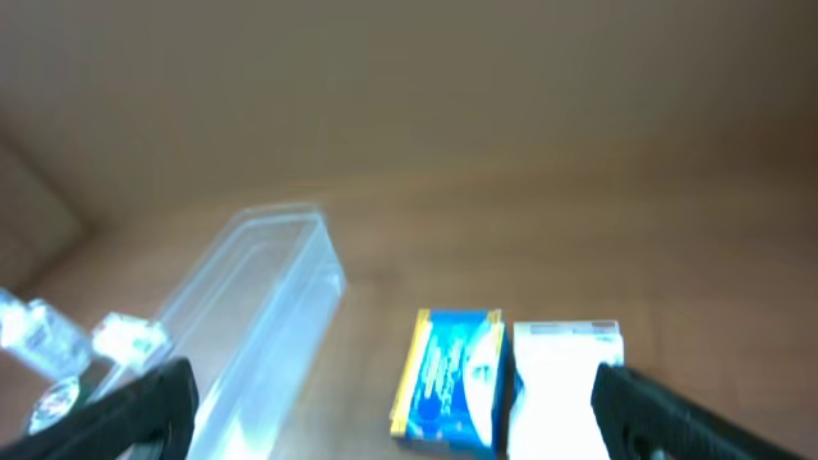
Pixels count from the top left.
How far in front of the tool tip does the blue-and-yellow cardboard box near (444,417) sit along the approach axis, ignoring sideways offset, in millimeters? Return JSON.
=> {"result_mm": 153}
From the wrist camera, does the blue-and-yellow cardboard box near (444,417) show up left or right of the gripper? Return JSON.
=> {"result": "right"}
